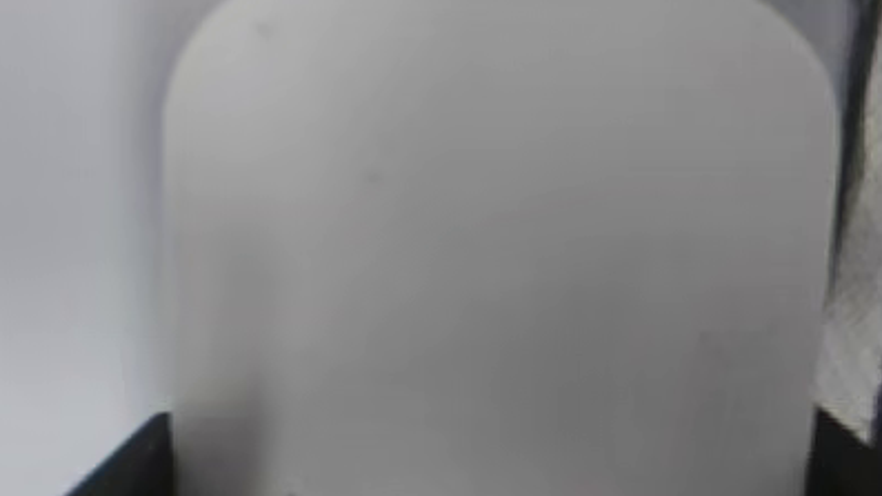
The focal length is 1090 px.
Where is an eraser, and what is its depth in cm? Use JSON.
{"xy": [487, 248], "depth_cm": 9.8}
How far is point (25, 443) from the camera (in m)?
0.15
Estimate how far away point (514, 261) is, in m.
0.10
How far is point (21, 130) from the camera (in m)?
0.14
